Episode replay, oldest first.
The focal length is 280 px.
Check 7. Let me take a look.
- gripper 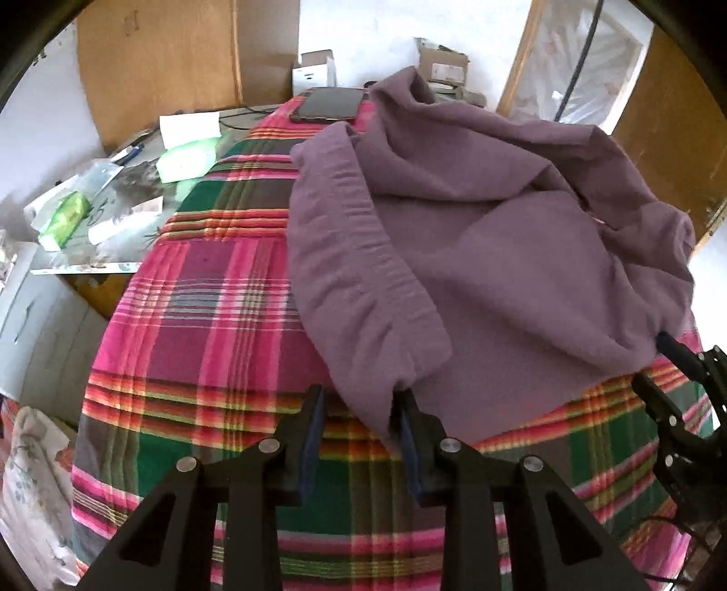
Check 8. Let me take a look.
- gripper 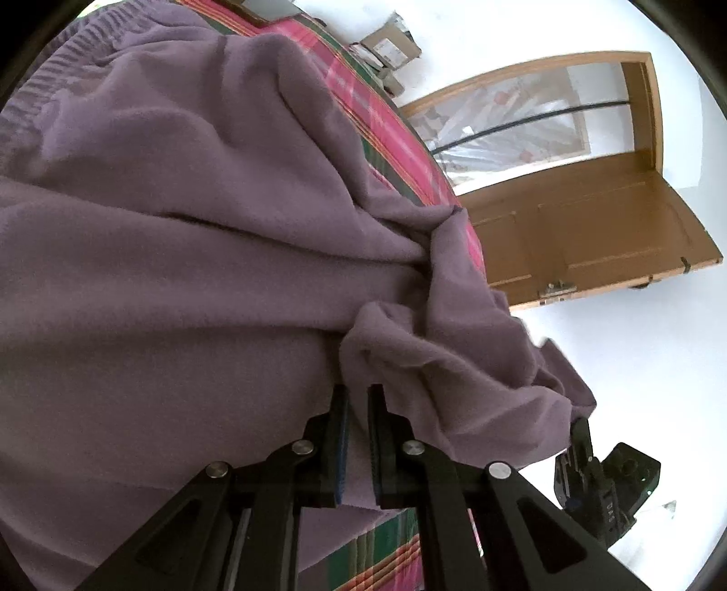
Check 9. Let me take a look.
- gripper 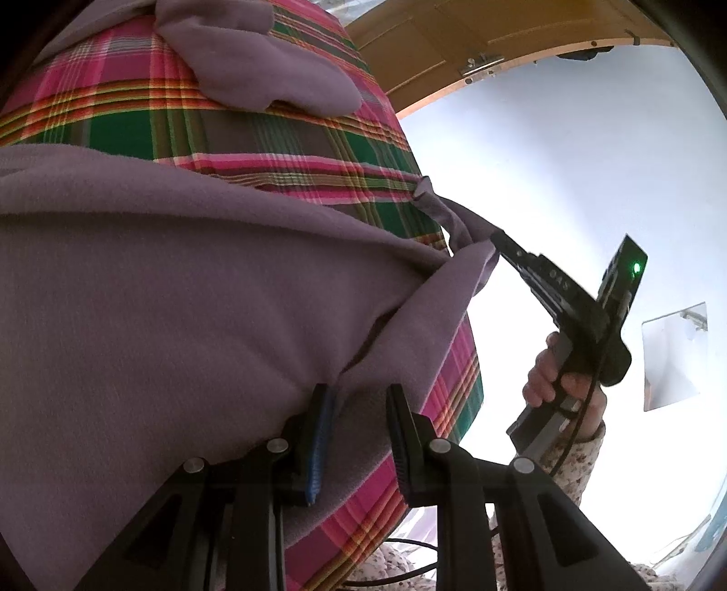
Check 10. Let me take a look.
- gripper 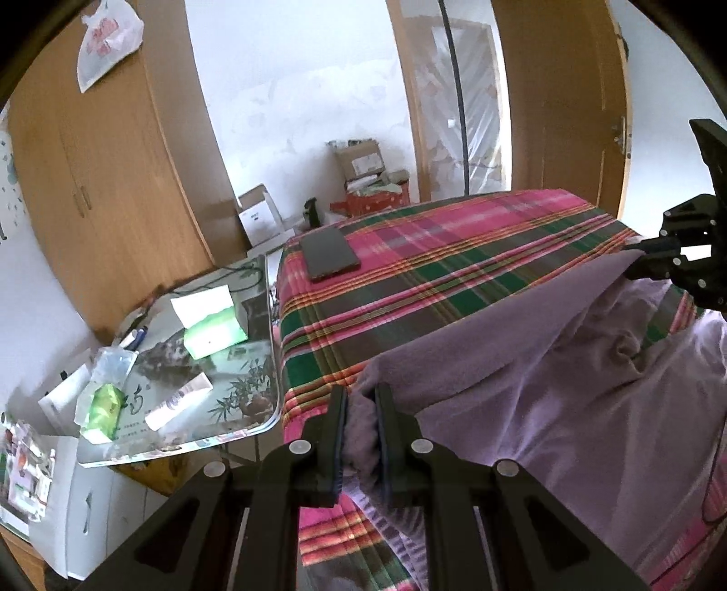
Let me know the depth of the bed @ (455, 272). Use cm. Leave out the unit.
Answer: 35.8
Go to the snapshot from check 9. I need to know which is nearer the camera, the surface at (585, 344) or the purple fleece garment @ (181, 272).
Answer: purple fleece garment @ (181, 272)
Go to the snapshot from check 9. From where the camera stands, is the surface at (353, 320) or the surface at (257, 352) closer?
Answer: surface at (257, 352)
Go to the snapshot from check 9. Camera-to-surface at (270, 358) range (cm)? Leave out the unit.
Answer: 11.6
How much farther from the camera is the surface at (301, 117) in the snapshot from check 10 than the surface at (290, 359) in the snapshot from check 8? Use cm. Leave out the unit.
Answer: 93.2
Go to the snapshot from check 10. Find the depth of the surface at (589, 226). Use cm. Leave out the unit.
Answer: 41.4
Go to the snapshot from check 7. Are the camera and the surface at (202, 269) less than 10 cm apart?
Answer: No
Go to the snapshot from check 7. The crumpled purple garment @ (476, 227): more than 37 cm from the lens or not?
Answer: No
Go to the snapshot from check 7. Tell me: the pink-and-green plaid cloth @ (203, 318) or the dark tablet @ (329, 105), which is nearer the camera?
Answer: pink-and-green plaid cloth
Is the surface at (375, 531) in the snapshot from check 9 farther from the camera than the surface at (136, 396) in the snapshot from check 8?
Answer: Yes
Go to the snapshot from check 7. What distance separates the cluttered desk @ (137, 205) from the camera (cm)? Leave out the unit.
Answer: 33.7
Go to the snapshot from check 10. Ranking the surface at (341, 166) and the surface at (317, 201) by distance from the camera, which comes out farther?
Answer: surface at (317, 201)
